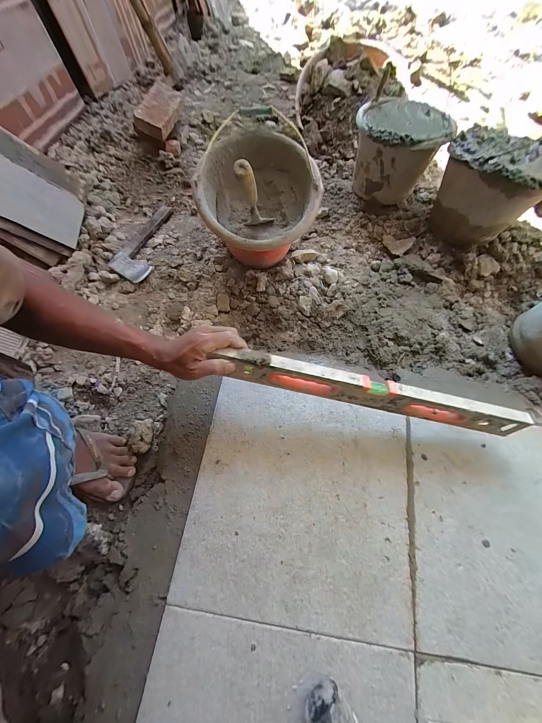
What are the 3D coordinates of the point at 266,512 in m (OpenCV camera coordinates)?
(-0.007, 0.272, 0.439)

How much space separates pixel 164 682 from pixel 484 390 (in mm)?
783

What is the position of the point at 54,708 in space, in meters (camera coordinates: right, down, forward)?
(-0.332, 0.532, 0.373)

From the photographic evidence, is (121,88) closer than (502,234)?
No

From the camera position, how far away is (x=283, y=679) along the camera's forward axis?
36.3 cm

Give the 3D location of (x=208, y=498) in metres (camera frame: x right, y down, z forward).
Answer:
(-0.114, 0.249, 0.443)

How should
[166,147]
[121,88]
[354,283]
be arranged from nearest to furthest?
[354,283] < [166,147] < [121,88]

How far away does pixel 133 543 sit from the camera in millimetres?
427

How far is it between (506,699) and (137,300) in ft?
3.352

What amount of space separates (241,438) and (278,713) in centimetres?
38.4

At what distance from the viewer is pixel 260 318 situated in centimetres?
64.3

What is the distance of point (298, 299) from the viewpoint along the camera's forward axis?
663 mm

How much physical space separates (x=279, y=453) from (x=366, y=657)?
1.061 feet

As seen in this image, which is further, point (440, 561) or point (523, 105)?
point (523, 105)

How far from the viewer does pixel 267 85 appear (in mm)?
1191

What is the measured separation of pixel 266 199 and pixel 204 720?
0.990m

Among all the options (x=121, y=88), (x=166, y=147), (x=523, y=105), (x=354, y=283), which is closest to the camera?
(x=354, y=283)

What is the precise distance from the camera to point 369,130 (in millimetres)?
699

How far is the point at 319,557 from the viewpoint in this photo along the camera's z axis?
42.0cm

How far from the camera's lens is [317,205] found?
544 mm

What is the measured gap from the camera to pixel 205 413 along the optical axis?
1.649 ft

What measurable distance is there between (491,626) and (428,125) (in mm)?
1134
